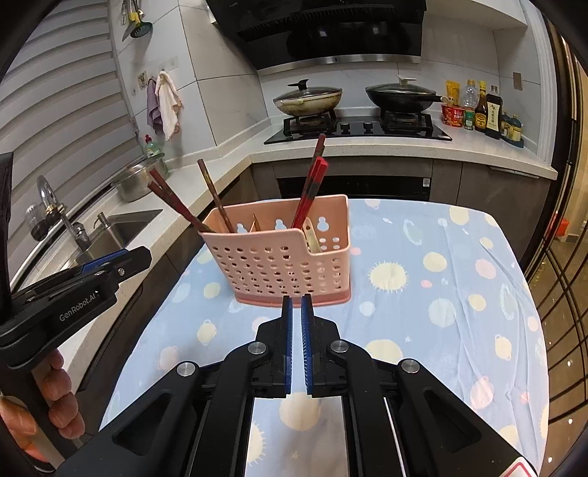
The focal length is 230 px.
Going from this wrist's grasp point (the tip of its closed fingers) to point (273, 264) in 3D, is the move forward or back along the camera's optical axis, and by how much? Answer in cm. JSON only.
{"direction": "forward", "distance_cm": 15.0}

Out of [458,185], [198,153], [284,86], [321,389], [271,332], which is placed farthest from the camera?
[284,86]

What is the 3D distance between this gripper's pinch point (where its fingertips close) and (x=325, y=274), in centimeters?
16.1

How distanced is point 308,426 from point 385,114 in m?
1.124

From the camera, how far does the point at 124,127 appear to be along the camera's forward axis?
0.765m

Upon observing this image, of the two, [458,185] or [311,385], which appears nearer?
[311,385]

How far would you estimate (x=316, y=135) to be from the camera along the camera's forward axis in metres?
0.830

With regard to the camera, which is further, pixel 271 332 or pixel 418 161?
pixel 418 161

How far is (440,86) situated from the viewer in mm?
810

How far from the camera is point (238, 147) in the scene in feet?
3.075

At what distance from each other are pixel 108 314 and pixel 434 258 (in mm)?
625

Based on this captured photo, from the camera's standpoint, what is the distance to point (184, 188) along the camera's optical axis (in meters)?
0.669

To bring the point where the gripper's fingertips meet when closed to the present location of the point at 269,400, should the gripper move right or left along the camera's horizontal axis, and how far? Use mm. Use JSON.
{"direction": "left", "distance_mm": 33}

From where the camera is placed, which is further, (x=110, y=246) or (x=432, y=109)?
(x=432, y=109)

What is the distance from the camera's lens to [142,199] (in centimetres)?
72.6

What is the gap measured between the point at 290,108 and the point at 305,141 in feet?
0.644

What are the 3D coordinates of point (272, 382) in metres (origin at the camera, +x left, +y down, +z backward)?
(0.008, 0.045, -0.066)

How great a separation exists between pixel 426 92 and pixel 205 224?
0.931 m

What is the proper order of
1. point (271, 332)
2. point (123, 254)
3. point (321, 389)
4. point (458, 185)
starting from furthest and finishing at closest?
1. point (458, 185)
2. point (123, 254)
3. point (271, 332)
4. point (321, 389)

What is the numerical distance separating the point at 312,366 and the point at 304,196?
171 mm

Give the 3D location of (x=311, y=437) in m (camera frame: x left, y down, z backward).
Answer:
(-0.017, 0.214, -0.188)

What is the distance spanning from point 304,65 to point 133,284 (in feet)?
4.077

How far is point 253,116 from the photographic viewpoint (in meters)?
1.071

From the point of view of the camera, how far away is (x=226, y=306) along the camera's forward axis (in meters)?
0.353

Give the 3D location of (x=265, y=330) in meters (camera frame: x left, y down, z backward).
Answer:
(0.013, 0.036, -0.092)

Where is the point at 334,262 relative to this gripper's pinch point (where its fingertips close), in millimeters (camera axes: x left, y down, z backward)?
(-46, -18, -143)

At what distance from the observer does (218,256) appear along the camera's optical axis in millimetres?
295
